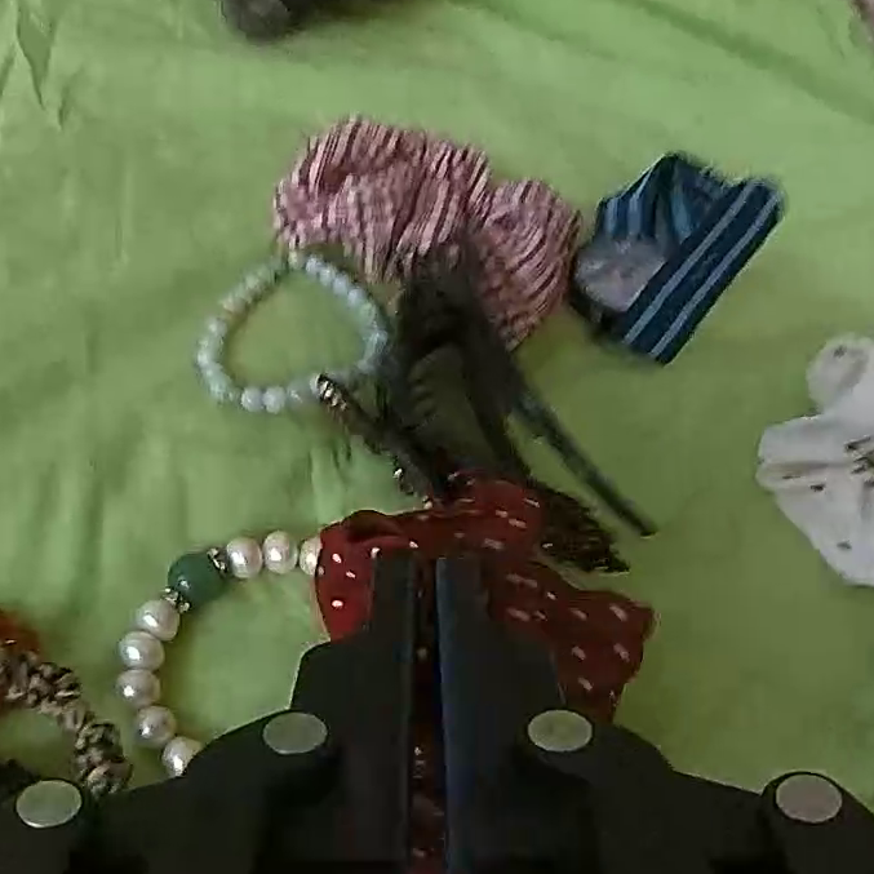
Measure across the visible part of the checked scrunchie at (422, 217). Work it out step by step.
Actual size ≈ 8.9 cm
Edge pixels: (286, 175), (569, 272)
Apparent size = √((569 − 286)² + (272 − 175)²) = 299 px
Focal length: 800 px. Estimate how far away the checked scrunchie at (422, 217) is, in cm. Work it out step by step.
Depth = focal length × actual size ÷ apparent size = 800 × 8.9 ÷ 299 = 23.8 cm
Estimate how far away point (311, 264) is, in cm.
23.6
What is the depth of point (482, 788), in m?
0.07
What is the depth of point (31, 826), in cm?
6.1
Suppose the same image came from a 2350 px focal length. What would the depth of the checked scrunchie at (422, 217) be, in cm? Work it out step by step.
Depth = focal length × actual size ÷ apparent size = 2350 × 8.9 ÷ 299 = 69.9 cm
